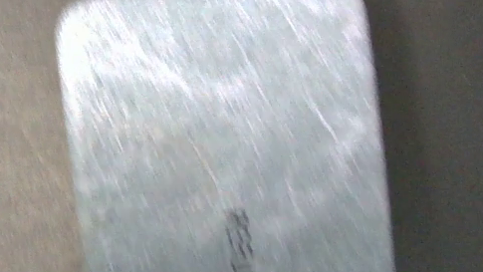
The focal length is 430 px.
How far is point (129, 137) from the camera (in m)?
0.087
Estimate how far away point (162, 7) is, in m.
0.086
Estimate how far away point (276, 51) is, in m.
0.088
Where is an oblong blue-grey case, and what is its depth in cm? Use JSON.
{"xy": [218, 75], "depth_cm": 8.7}
